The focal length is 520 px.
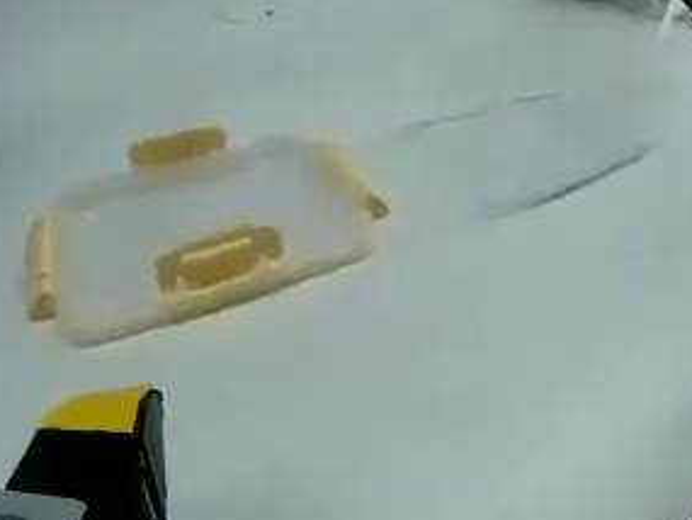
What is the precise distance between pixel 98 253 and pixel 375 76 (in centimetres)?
27.9

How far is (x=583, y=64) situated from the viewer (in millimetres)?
474

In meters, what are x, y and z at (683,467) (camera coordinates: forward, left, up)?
(0.170, -0.130, -0.096)

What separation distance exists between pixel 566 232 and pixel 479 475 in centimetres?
16.3

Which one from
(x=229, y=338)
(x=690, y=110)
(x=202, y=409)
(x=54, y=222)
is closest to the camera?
(x=202, y=409)

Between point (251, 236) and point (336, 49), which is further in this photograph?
point (336, 49)

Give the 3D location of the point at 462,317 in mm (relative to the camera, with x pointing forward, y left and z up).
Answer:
(240, -54, -28)

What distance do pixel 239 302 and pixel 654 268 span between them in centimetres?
22.5

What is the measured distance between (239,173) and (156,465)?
0.773 ft

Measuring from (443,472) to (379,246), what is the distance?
129 mm

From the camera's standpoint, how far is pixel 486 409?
0.203m

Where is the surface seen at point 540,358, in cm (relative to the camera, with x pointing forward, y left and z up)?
(21.9, -8.5, -4.7)

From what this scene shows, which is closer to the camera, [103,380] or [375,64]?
[103,380]

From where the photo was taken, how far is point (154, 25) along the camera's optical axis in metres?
0.522

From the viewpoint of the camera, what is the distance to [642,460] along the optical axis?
0.176 m

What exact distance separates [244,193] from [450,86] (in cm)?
21.9

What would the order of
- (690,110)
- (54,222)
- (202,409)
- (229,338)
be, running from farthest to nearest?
(690,110)
(54,222)
(229,338)
(202,409)

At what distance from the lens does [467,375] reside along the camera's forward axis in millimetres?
216

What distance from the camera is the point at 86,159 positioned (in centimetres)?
33.0

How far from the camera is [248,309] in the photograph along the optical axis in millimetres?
244

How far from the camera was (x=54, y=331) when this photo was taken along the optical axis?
227 mm

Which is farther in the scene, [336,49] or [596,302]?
[336,49]

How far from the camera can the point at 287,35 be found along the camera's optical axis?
0.497 metres
